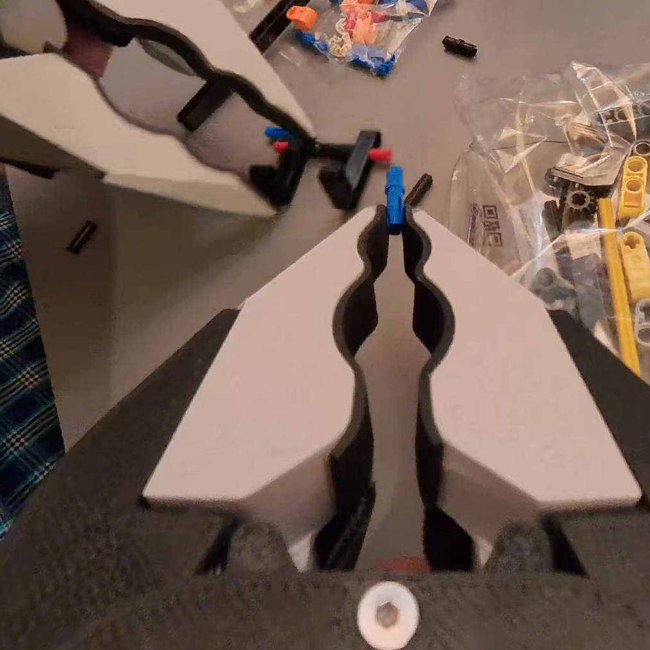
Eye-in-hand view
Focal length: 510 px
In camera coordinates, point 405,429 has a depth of 17.4 cm.
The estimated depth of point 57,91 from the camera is 16.5 cm.
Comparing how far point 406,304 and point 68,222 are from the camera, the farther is point 68,222.
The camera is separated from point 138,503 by 7.0 cm.
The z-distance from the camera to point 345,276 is 10.3 cm.
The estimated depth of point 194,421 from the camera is 7.9 cm.
